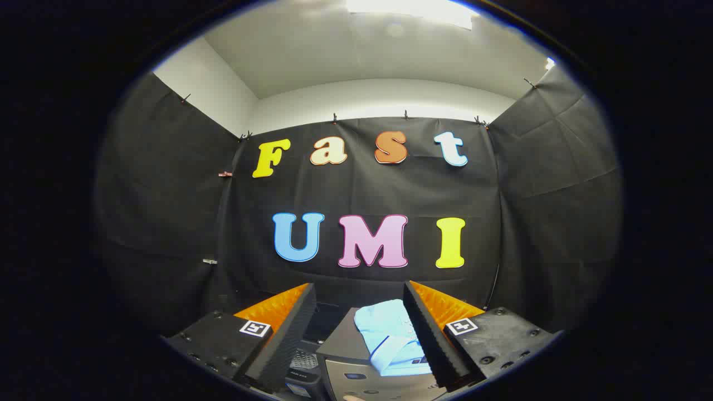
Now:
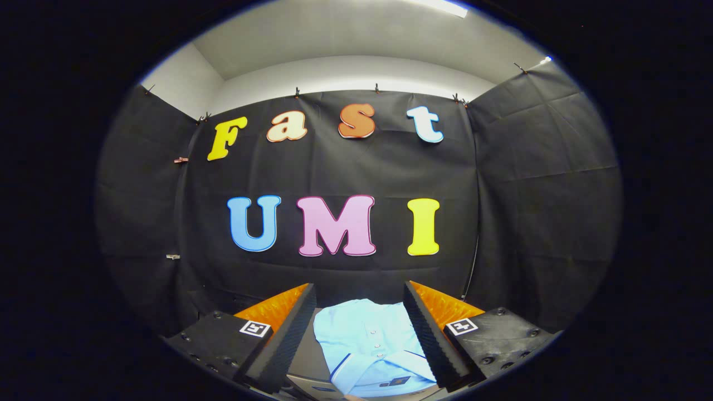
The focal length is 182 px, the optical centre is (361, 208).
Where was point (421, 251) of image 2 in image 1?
[448, 264]
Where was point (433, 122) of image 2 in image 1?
[458, 147]
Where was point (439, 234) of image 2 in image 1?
[465, 249]
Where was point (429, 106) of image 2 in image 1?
[453, 130]
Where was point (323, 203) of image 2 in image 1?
[362, 221]
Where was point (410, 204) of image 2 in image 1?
[439, 222]
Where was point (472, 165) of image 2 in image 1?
[494, 185]
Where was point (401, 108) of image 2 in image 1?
[429, 135]
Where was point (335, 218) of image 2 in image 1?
[373, 234]
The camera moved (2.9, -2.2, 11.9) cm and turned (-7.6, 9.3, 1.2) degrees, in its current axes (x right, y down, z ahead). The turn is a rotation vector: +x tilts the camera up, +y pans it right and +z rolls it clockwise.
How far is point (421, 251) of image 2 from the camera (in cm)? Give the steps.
In image 1: (448, 264)
Lens distortion: too large to triangulate
Depth by eye ≈ 81.4 cm
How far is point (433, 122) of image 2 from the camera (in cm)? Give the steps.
In image 1: (458, 147)
Lens distortion: too large to triangulate
Depth by eye ≈ 94.7 cm
